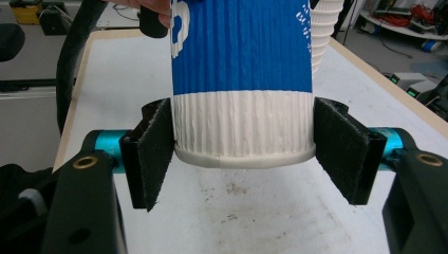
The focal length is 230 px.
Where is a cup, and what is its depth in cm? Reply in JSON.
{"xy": [241, 39], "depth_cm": 8.2}
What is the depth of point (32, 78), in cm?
133.5
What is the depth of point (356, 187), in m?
0.079
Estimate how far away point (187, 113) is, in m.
0.090
